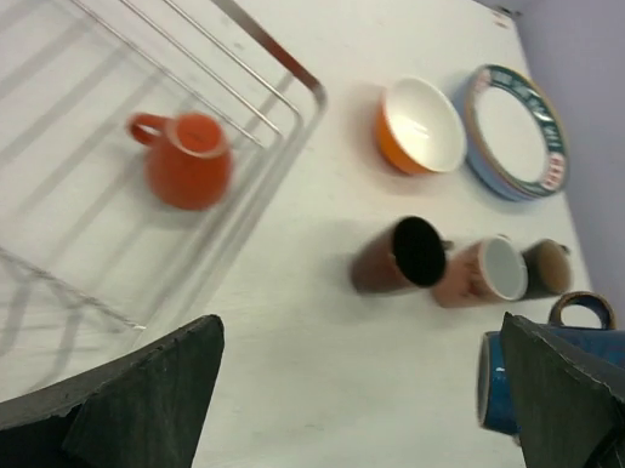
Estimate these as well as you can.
If I poke the orange mug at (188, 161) on its left side, will it slide toward the centre of the photo?
yes
Would the orange mug have to move leftward in the picture to reach its centre?
no
